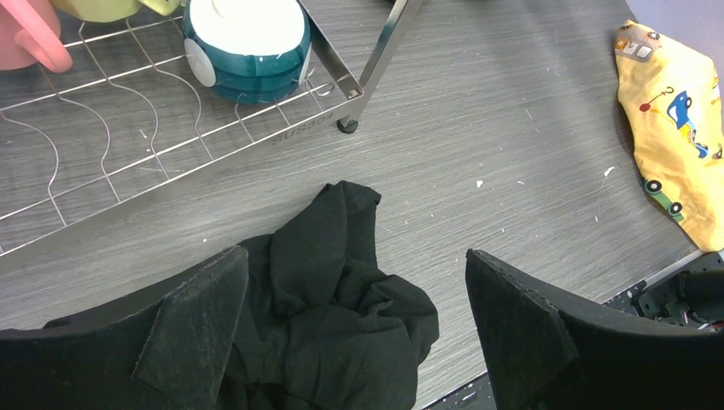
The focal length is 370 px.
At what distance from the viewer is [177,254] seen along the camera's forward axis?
323mm

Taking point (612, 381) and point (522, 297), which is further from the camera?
point (522, 297)

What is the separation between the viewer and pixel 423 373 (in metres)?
0.36

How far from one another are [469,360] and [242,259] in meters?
0.32

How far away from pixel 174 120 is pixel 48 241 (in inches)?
6.32

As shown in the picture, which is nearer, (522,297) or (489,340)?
(522,297)

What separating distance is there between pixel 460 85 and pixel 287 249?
1.100 feet

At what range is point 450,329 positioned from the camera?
381mm

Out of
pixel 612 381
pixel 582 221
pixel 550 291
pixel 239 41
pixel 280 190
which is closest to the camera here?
pixel 612 381

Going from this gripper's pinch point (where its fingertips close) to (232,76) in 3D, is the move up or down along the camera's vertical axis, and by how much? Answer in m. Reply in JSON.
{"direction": "up", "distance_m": 0.125}

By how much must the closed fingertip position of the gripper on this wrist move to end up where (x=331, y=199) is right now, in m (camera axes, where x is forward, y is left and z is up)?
(0.176, 0.024, 0.025)

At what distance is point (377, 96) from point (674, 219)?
48.4cm

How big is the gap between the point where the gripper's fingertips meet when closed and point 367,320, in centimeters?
12.8

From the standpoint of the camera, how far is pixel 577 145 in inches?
20.80

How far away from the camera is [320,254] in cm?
30.7

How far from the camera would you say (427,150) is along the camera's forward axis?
44.2 centimetres

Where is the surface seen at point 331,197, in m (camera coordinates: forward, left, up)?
(0.326, 0.027, 0.009)

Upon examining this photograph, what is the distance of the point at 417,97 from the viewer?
462 mm

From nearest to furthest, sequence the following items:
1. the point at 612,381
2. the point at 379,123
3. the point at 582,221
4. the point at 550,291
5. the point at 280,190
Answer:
1. the point at 612,381
2. the point at 550,291
3. the point at 280,190
4. the point at 379,123
5. the point at 582,221

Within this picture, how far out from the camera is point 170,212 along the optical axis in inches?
13.06

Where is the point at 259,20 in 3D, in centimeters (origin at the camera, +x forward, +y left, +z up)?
(29.0, 8.1, 14.8)

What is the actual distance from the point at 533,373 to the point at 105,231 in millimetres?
343

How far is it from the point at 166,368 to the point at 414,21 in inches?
20.61

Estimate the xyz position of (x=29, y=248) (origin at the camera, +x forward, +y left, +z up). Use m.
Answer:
(0.239, 0.218, -0.027)

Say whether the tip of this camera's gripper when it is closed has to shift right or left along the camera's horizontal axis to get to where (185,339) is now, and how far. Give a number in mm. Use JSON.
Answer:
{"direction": "left", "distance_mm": 44}

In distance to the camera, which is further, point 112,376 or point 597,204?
point 597,204

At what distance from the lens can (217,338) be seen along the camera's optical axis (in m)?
0.12
